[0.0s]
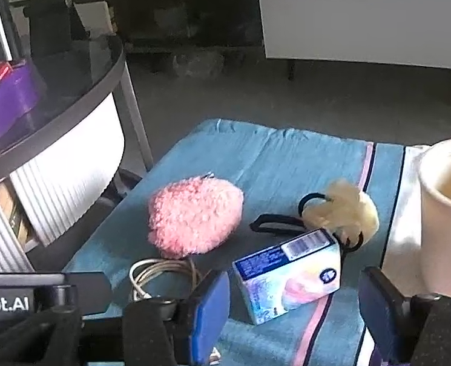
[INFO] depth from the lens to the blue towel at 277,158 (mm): 487
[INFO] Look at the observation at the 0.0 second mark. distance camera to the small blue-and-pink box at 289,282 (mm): 303
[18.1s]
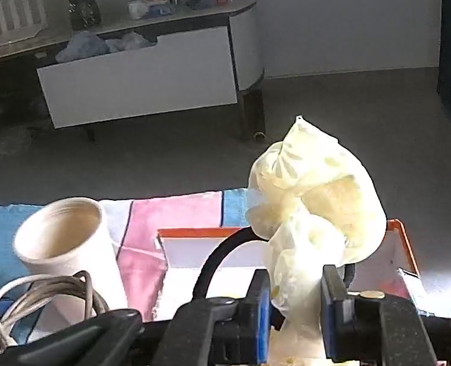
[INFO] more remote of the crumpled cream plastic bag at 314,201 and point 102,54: point 102,54
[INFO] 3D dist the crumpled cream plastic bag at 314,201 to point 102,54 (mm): 1179
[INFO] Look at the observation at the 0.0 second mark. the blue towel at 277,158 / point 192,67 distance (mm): 1216
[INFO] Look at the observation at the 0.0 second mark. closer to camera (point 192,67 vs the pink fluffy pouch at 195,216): pink fluffy pouch at 195,216
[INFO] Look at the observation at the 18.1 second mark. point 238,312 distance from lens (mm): 102
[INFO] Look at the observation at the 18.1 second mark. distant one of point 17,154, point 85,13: point 17,154
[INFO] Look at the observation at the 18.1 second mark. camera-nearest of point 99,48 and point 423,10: point 99,48
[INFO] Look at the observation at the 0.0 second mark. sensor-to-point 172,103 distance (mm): 1531
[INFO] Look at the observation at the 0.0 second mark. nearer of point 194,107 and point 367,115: point 367,115
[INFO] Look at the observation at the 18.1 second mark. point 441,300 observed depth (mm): 798
